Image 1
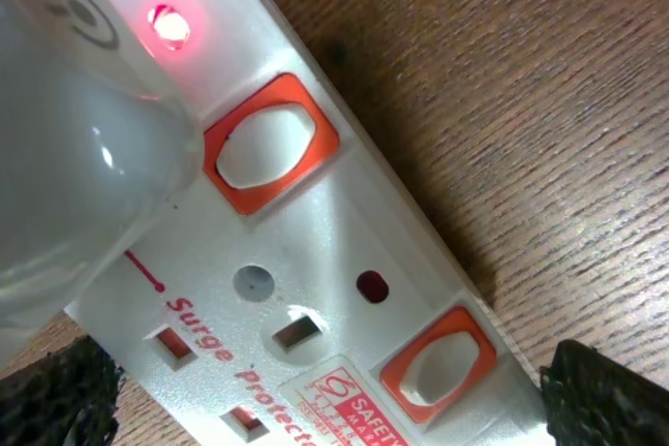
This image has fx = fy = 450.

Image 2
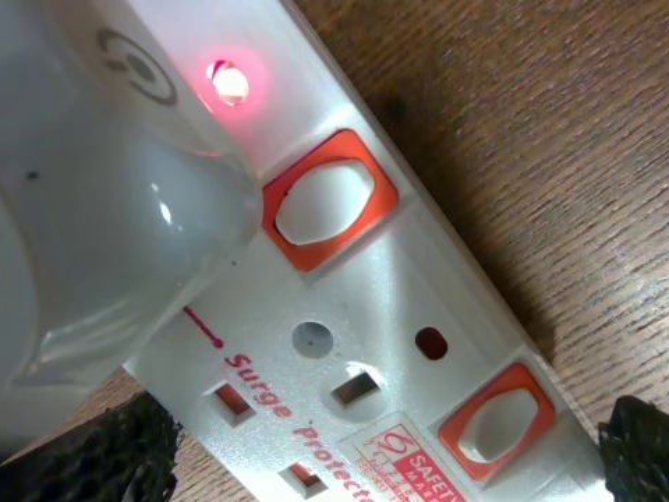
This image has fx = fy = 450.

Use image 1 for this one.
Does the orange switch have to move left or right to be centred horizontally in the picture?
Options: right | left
left

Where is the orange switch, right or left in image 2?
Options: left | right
right

